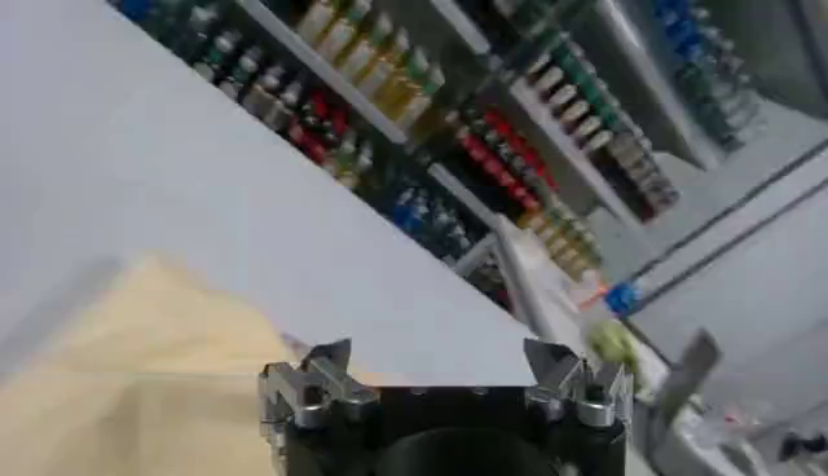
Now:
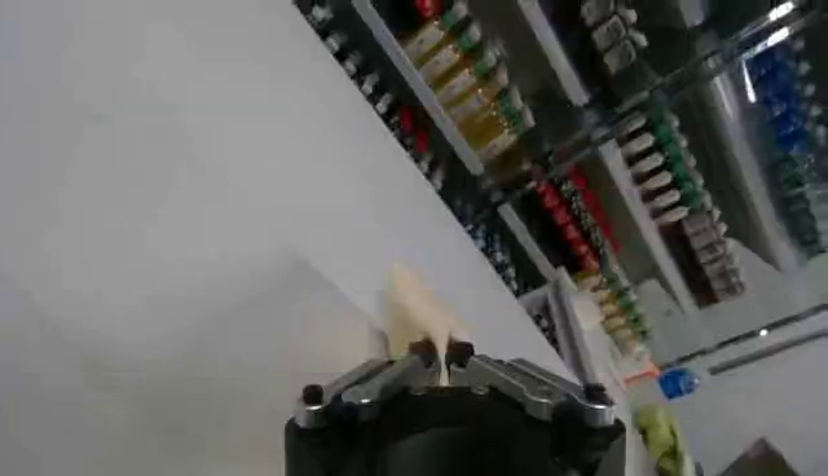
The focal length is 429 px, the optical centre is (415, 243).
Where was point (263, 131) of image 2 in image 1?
[73, 146]
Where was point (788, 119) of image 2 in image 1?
[680, 26]
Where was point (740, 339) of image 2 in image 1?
[685, 242]
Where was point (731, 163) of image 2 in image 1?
[640, 80]
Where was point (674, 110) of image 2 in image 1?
[574, 39]
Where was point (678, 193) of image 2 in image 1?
[597, 119]
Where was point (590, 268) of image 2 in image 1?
[532, 208]
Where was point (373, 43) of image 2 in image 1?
[266, 34]
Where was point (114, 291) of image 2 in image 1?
out of view
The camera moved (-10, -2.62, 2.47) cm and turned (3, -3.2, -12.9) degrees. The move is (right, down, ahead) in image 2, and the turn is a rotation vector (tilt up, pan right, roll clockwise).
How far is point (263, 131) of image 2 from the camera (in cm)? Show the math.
Same point in image 1: (73, 146)
Lens distortion: small
Corrected for the turn = (73, 146) rotated by (-3, 3.2, 12.9) degrees = (141, 105)
Disparity in x = 141 - 263 = -122 px
Pixels from centre = 141 - 415 = -274 px
Depth = (focal length * move right - pixels from centre * move ahead) / disparity = (429 * (-10) - (-274) * 2.47) / (-122) = (-4290 - (-676.78)) / (-122) = -3613.22 / (-122) = 29.6 cm
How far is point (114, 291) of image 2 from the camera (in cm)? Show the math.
Same point in image 1: out of view, so can't triangulate
Estimated depth: about 15.5 cm
